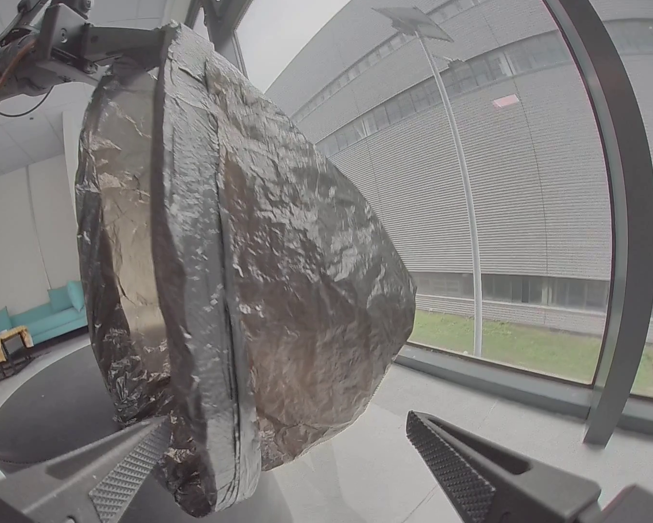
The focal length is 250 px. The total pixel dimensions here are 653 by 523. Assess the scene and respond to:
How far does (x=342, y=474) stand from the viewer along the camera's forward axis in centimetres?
45.1

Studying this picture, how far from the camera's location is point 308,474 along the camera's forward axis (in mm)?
459

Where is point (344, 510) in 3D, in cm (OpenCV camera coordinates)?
(5.9, 48.9, 36.0)

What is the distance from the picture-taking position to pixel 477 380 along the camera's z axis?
63.8cm

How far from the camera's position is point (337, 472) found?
0.46 m

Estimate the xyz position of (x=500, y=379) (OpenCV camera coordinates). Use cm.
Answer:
(51.1, 31.3, 60.2)

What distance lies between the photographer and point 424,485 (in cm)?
38.8

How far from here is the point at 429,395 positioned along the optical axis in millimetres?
677

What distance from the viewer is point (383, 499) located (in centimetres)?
37.4

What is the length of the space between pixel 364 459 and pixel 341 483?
83mm

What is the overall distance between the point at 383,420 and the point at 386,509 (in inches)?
10.51

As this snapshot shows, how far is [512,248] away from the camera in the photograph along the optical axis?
623 mm

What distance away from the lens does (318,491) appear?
0.41m

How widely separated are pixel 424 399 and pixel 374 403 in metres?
0.15

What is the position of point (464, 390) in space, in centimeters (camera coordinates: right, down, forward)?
(43.0, 37.0, 65.8)

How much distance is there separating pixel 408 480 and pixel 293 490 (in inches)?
10.08
